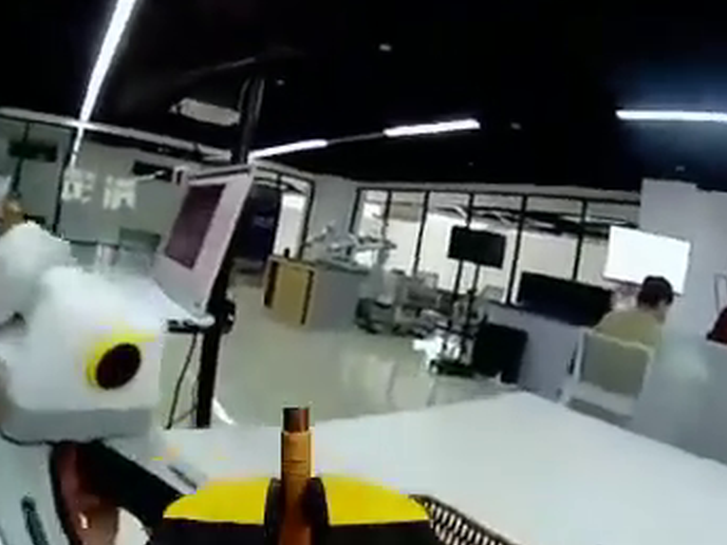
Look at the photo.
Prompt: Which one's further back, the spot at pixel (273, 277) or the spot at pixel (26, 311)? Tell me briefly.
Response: The spot at pixel (273, 277) sits farther back.

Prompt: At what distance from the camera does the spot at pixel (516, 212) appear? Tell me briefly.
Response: About 5662 mm.

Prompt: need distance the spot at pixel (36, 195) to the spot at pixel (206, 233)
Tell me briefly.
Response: About 5092 mm, straight-line.

